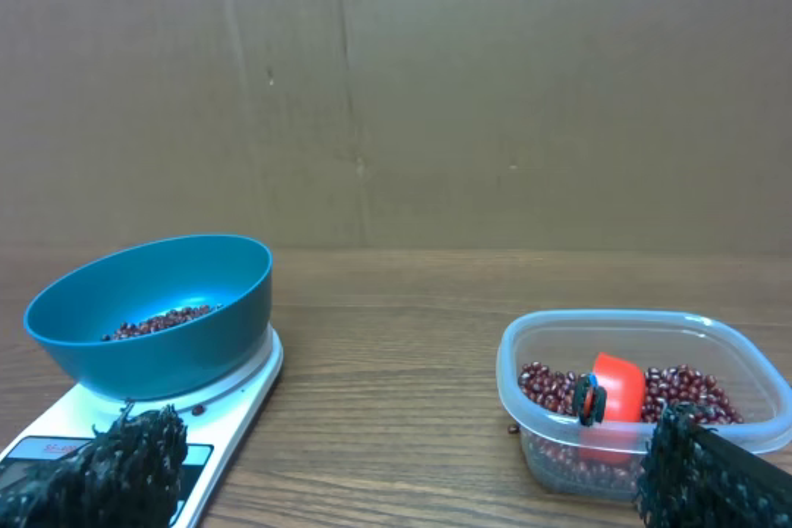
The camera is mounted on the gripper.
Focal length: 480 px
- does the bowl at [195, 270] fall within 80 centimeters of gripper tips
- yes
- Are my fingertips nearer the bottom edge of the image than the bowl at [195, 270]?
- Yes.
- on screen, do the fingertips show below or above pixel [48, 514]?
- The fingertips appear above pixel [48, 514] in the photo.
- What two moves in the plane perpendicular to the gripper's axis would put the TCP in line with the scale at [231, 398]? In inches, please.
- Go 5.6 inches to the left and 6.6 inches down.
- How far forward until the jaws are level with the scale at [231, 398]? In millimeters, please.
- 205 millimeters or so.
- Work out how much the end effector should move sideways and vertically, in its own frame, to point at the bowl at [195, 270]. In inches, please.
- Aligning the claw with the bowl at [195, 270] in gripper coordinates takes 8.2 inches to the left and 4.6 inches down.
